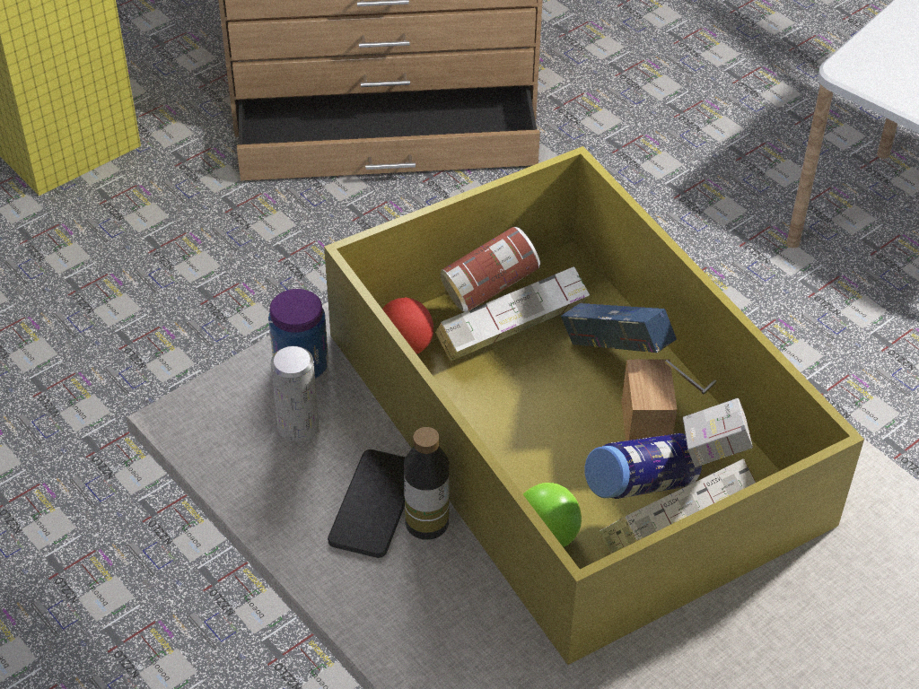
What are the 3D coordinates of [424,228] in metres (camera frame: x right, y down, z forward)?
(-0.046, -0.155, 2.202)

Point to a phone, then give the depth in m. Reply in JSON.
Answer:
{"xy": [371, 505], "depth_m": 2.060}

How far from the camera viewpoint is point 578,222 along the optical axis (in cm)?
235.3

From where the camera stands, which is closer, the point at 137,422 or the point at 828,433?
the point at 828,433

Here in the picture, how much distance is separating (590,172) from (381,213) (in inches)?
54.06

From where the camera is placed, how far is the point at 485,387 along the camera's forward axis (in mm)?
2201

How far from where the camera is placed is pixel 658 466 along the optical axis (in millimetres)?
1932

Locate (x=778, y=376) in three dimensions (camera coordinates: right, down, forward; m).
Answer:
(0.391, 0.039, 2.026)

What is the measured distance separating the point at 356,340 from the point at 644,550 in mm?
534

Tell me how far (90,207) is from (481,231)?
1575 millimetres

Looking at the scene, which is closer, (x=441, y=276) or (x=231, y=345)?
(x=441, y=276)

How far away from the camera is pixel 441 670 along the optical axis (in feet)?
6.270

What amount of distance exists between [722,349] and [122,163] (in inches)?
77.07

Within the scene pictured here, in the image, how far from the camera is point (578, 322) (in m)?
2.214

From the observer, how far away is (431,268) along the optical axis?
2.264m

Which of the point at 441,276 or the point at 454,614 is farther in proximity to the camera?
the point at 441,276

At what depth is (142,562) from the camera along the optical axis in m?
2.969

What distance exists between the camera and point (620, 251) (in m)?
2.272
